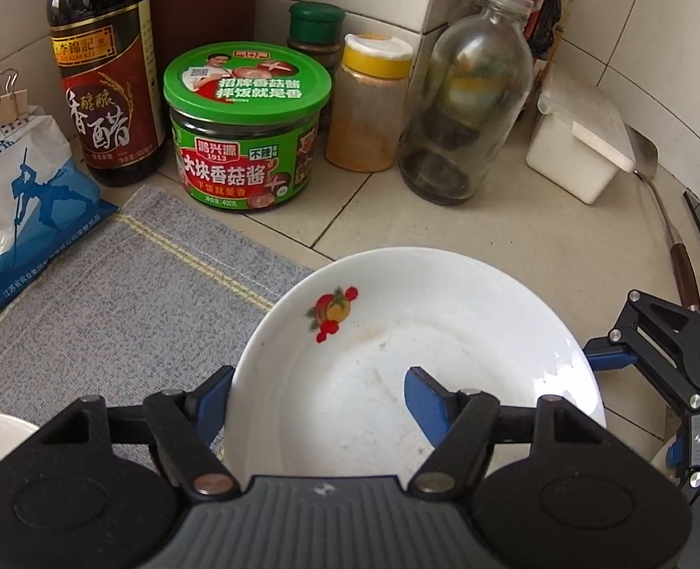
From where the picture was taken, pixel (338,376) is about 170 millimeters away.
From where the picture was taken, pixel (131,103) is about 185 millimeters away.
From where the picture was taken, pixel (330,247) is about 228 millimeters away.
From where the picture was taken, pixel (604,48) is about 435 millimeters away.
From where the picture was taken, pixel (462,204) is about 279 millimeters away.
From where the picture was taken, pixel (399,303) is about 184 millimeters away.
